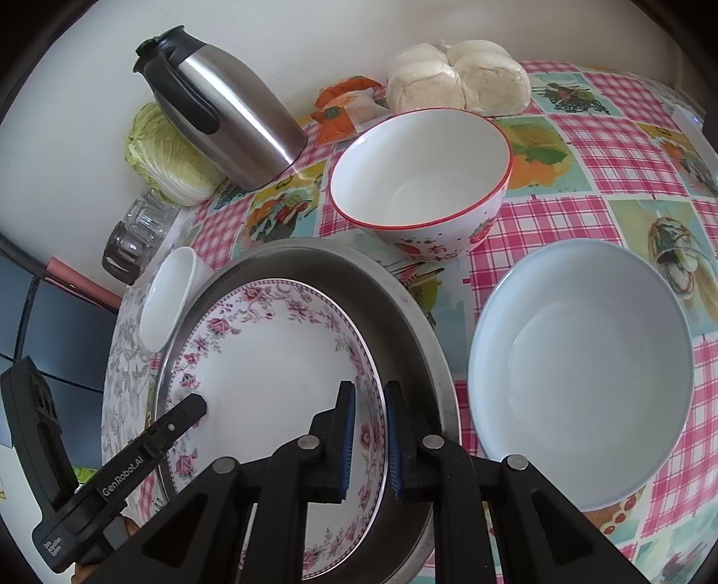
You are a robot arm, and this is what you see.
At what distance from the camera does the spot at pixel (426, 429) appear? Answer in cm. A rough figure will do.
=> Its depth is about 9 centimeters.
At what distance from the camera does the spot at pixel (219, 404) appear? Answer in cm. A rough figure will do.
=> Its depth is about 18 centimeters.
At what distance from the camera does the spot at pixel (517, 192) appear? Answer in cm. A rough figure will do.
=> Its depth is about 17 centimeters.
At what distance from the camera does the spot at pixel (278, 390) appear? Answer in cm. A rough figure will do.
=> Its depth is about 16 centimeters.
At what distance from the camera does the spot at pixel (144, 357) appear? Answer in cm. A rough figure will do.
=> Its depth is about 33 centimeters.
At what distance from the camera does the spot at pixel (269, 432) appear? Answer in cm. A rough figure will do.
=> Its depth is about 16 centimeters.
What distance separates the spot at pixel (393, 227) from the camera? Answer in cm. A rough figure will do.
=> Approximately 13 centimeters.
